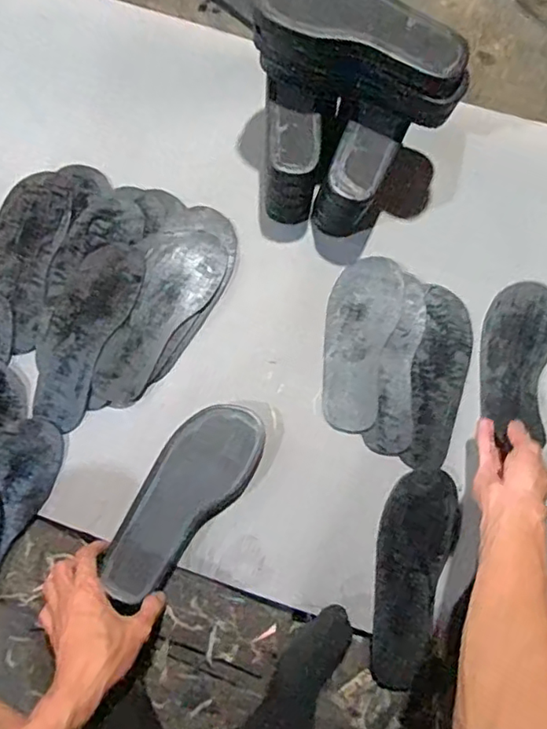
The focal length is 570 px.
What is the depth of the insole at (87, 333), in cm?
72.5
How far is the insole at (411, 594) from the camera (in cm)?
67.1
